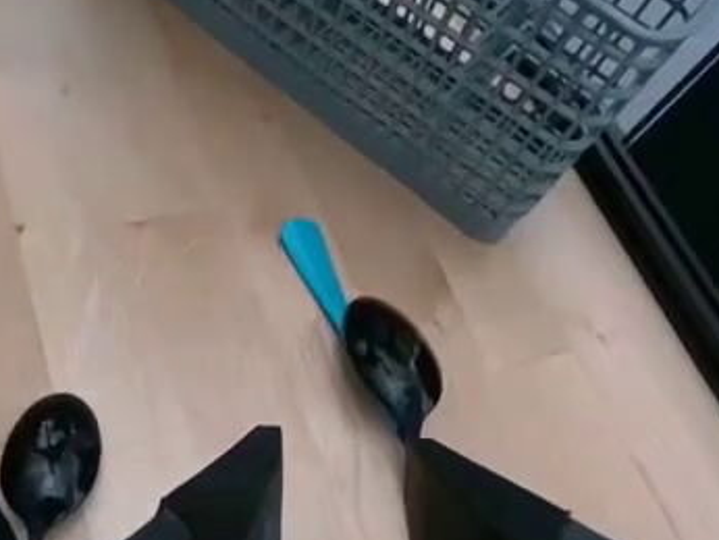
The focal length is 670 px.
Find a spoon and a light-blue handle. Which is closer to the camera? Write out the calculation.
Spoon: at (52, 451), depth: about 24.3 cm
Light-blue handle: at (302, 233), depth: about 32.0 cm
Compare the depths: 24.3 < 32.0
Closer: spoon
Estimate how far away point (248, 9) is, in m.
0.34
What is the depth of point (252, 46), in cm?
35.4
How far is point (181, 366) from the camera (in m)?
0.28
